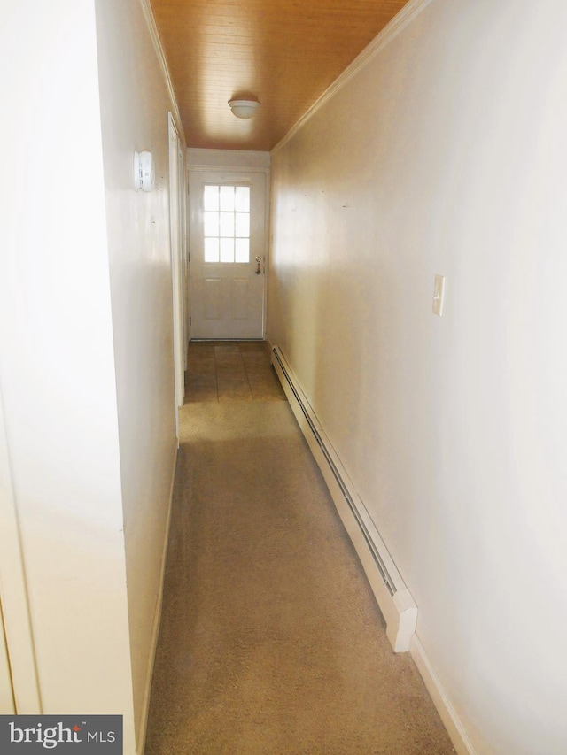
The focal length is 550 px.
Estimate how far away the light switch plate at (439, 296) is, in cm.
163.2
